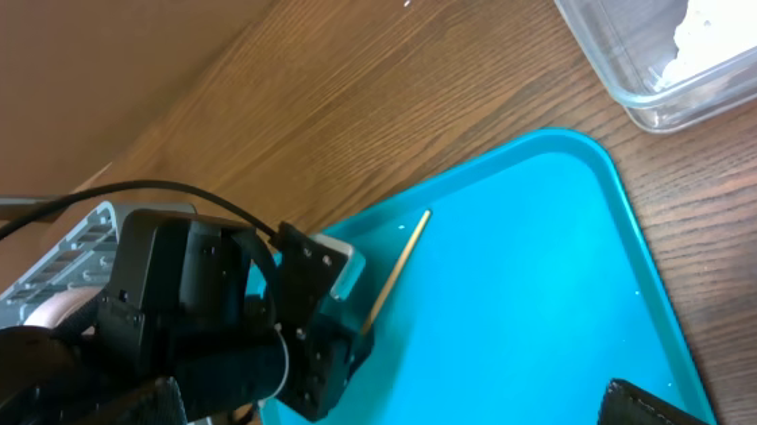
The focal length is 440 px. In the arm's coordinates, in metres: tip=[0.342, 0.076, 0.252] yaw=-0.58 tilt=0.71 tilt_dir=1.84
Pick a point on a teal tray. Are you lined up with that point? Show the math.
Teal tray: at (525, 316)
Spot straight below the gripper: (588, 295)
Gap right in the picture ≈ -0.044 m
Gap up in the picture ≈ -0.018 m
Picture right, in the arm's axes = (cos(yaw), sin(yaw)) = (cos(-0.58), sin(-0.58)) = (0.836, -0.548)
Picture up, in the arm's axes = (-sin(yaw), cos(yaw)) = (0.548, 0.836)
Move = gap right * picture right + gap up * picture up = -0.044 * (0.836, -0.548) + (-0.018) * (0.548, 0.836) = (-0.047, 0.009) m
New position = tip + move = (0.342, 0.076) + (-0.047, 0.009) = (0.295, 0.085) m
Distance to move = sqrt((-0.047)^2 + 0.009^2) = 0.048 m
Lined up (within 0.02 m)? 0.048 >= 0.02, so no
